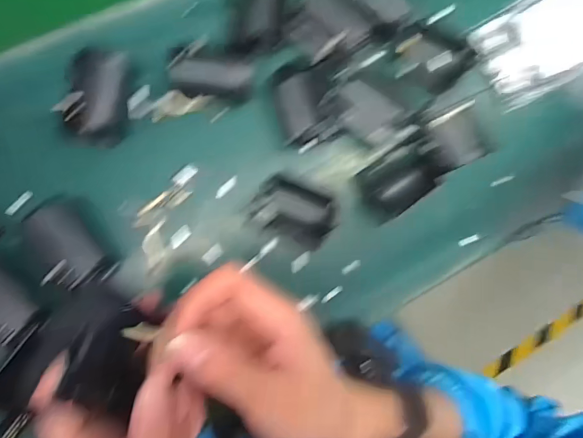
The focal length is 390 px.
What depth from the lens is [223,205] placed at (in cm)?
35.7

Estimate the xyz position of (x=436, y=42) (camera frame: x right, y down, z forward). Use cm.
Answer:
(14.6, -17.7, 39.0)

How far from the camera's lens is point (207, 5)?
1.133ft

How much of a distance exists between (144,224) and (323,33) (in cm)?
23.1

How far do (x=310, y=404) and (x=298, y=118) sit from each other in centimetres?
23.8

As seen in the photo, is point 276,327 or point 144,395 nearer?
point 144,395

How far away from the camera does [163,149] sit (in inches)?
13.95

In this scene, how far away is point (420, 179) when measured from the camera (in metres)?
0.36

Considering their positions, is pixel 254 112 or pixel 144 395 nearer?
pixel 144 395

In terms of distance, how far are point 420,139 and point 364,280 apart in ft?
0.47

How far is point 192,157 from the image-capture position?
0.35 metres

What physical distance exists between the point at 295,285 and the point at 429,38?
0.28m

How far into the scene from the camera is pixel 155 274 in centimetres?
34.4

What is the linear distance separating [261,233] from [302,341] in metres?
0.15

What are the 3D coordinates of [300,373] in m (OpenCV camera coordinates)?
(0.005, 0.085, 0.216)

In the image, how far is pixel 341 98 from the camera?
355mm

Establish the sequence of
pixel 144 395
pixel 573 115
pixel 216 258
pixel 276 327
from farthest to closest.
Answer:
pixel 573 115 > pixel 216 258 > pixel 276 327 > pixel 144 395

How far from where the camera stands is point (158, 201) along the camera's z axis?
0.34m

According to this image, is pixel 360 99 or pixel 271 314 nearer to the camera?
pixel 271 314

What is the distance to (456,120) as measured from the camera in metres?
0.36

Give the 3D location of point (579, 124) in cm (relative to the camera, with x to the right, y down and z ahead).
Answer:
(28.7, -9.4, 38.8)

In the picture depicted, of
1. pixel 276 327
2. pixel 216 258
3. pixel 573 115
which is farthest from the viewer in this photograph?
pixel 573 115

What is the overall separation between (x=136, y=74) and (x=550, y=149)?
408mm
